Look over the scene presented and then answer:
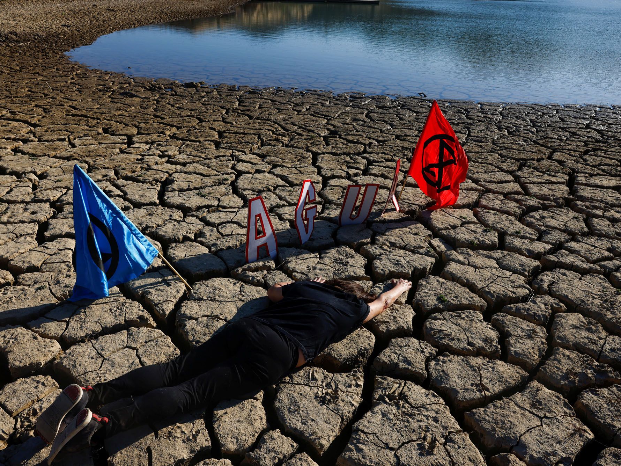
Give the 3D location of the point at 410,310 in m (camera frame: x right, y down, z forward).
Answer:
(0.62, 0.48, 2.93)

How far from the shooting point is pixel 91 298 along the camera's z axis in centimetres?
285

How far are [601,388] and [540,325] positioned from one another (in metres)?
0.54

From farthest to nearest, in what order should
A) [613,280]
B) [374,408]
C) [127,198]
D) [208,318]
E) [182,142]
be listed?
1. [182,142]
2. [127,198]
3. [613,280]
4. [208,318]
5. [374,408]

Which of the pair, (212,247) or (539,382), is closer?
(539,382)

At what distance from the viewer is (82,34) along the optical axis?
1488 centimetres

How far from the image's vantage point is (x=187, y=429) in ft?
6.91

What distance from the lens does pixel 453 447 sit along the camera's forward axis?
2.07m

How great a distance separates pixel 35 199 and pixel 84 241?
159 centimetres

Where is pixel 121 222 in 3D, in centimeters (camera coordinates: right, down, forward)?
(-112, -6, 285)

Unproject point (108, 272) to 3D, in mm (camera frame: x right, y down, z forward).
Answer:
(-1203, 238, 2871)

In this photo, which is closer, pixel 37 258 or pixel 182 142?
pixel 37 258

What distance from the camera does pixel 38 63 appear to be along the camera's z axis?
9889mm

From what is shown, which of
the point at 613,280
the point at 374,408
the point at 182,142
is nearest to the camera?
the point at 374,408

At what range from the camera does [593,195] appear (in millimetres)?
4728

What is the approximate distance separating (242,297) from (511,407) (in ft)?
5.33

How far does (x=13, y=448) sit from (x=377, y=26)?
2515 cm

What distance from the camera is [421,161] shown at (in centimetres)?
422

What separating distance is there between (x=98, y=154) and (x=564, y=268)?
15.0 feet

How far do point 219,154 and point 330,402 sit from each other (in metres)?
3.68

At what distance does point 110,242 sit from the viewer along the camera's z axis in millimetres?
2853

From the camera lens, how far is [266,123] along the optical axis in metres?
6.72
